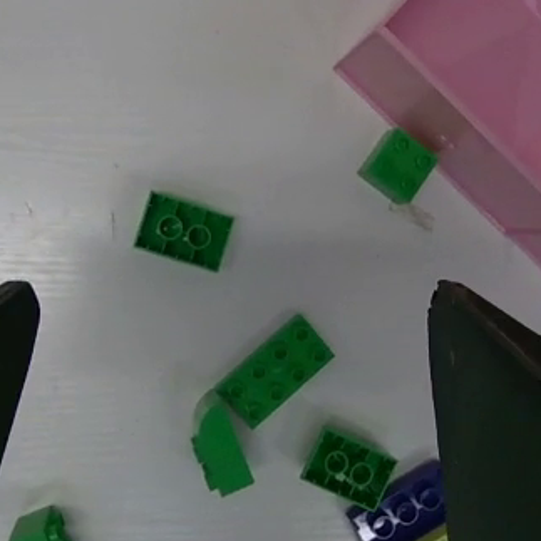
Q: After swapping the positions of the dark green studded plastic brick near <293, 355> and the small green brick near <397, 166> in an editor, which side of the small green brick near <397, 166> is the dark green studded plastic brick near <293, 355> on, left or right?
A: right
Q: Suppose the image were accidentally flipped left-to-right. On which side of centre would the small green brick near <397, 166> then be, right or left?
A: left
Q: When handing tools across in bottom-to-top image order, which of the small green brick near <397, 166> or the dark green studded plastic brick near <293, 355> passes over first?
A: the dark green studded plastic brick
